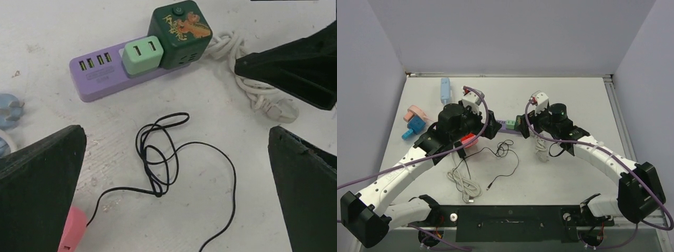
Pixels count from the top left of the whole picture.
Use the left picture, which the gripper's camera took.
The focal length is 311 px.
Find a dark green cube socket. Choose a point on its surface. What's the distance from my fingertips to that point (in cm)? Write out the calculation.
Where the fingertips would meet: at (175, 131), depth ~ 14.9 cm
Dark green cube socket: at (181, 33), depth ~ 34.3 cm
Ahead = object depth - fingertip depth = 34.3 - 14.9 = 19.4 cm
Right of the fingertips ~ 0.0 cm
Down from the fingertips ~ -8.7 cm
Distance = sqrt(ahead**2 + right**2 + down**2) = sqrt(19.4**2 + 0.0**2 + (-8.7)**2) = 21.3 cm
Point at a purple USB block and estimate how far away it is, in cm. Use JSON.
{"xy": [94, 74], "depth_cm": 36.6}
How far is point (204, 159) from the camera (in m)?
0.40
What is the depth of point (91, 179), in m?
0.36
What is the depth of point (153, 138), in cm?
39.2
